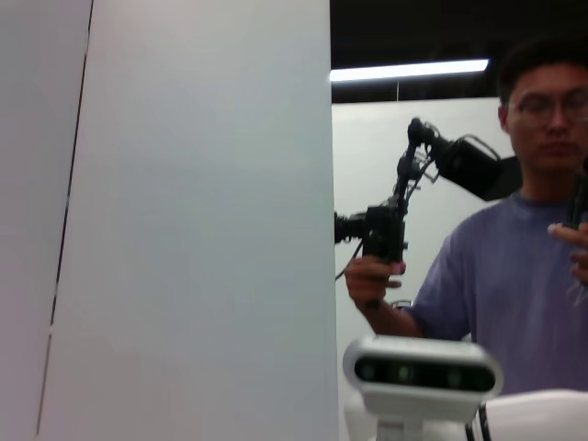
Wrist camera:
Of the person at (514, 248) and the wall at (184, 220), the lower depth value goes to the wall.
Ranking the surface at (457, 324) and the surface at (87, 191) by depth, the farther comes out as the surface at (457, 324).
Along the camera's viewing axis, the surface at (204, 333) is 788 millimeters out.
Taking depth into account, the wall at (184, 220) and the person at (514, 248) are 602 millimeters apart.
